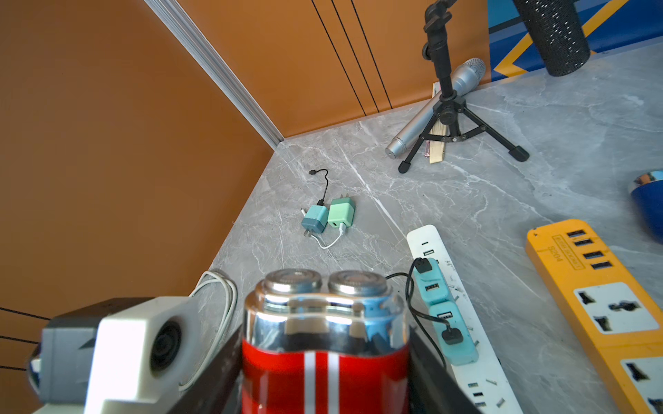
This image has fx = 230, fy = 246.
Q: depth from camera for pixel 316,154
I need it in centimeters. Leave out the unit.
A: 61.7
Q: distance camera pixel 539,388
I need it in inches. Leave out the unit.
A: 8.0
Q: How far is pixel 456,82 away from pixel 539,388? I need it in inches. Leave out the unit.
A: 16.6
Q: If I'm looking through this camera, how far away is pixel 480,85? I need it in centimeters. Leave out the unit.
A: 46.9
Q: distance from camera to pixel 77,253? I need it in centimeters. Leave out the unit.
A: 44.3
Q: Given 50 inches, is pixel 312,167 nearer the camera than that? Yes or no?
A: yes
